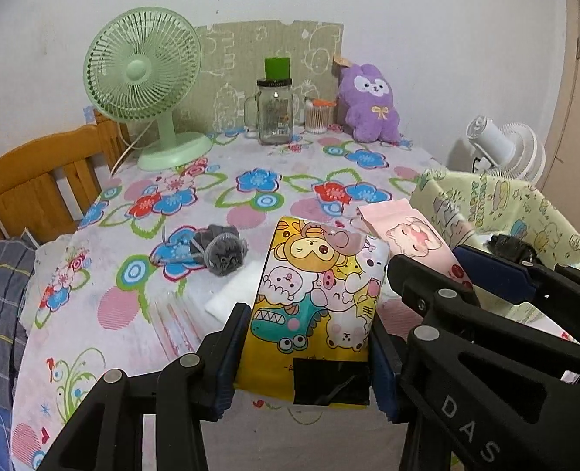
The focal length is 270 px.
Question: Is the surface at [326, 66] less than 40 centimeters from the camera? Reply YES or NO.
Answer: NO

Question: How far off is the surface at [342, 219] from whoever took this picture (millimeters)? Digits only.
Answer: 342

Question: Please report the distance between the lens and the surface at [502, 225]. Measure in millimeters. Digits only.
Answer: 284

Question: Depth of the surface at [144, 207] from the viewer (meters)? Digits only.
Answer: 0.378

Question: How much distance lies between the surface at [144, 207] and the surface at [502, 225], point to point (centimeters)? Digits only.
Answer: 52.9

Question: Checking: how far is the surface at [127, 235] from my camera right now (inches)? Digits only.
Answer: 12.8

